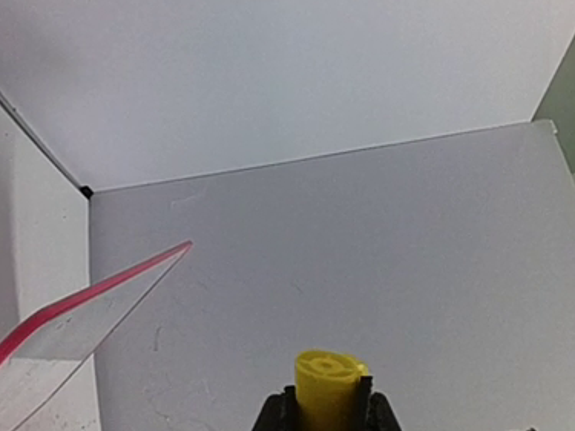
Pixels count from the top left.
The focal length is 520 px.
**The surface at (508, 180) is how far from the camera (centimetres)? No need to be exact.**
97 cm.

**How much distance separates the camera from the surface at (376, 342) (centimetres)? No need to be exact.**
88 cm.

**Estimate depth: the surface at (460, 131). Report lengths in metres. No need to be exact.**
1.01 m.

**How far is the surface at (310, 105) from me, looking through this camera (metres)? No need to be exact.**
0.84 m.

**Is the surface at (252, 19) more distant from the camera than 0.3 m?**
Yes.

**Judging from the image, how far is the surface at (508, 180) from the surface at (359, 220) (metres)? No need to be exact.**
0.31 m.

